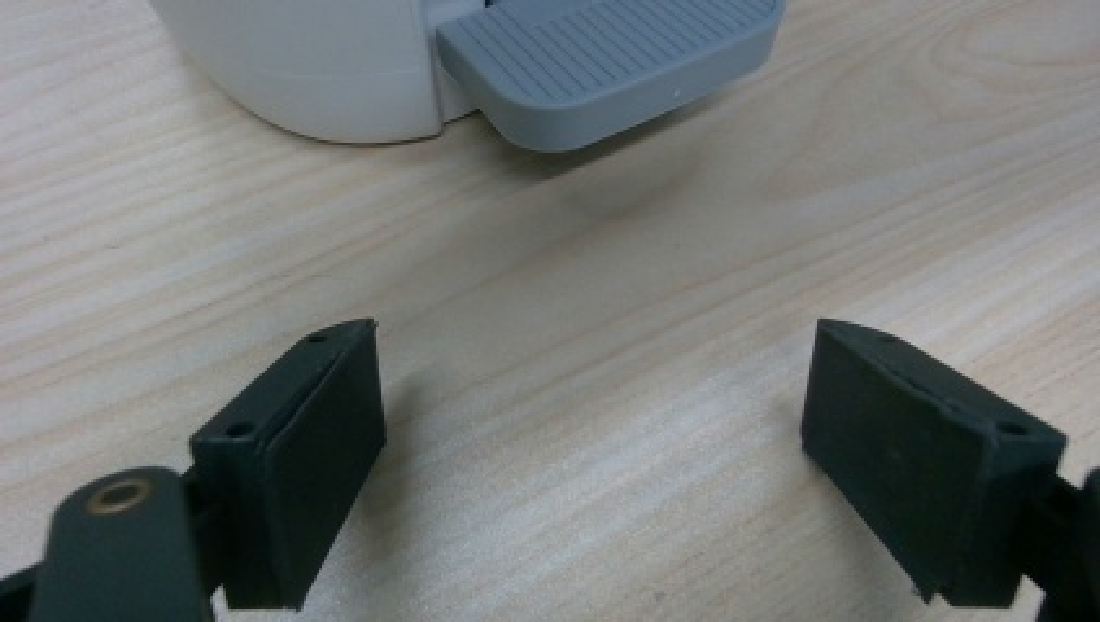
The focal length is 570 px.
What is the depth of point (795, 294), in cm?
12.2
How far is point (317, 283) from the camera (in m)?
0.12
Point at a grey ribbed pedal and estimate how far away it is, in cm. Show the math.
Location: (610, 63)
Edges: (455, 76), (740, 76)
Apparent span = 740 − 455 = 285 px
Physical span ≈ 6.0 cm
Distance from the camera = focal length × physical span ÷ apparent span = 570 × 6.0 ÷ 285 = 12.0 cm
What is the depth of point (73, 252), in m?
0.12
